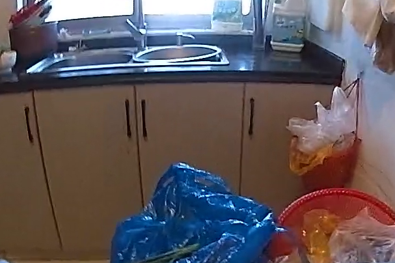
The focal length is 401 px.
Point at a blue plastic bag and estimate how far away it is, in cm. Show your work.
Position in the image: (188, 222)
Endpoints: (129, 216), (276, 219)
Size in the image = √((276 - 129)² + (219 - 216)²) = 147 px
Physical size ≈ 29.8 cm
Distance = focal length · physical size / size in the image = 401 · 29.8 / 147 = 81.3 cm
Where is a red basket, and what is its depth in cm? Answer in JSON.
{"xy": [337, 211], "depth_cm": 97.7}
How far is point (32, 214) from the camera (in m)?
1.432
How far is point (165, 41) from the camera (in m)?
1.668
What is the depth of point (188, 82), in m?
1.300
